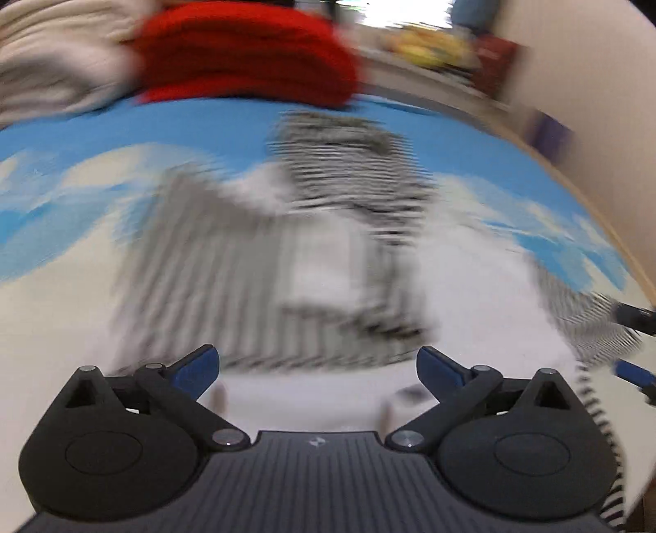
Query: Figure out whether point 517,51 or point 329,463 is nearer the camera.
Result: Point 329,463.
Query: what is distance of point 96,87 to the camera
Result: Around 44 cm.
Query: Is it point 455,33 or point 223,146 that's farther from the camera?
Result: Point 455,33.
